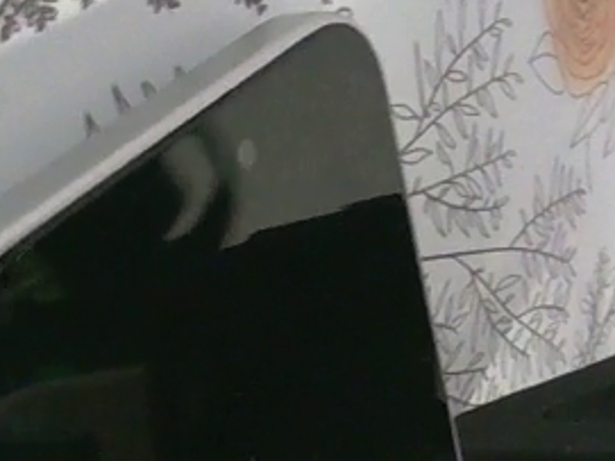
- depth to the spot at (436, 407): 5.5 inches
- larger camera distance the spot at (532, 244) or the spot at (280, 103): The spot at (532, 244)
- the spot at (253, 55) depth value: 4.1 inches
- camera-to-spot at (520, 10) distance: 6.8 inches
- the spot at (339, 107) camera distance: 4.5 inches
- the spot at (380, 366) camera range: 5.0 inches
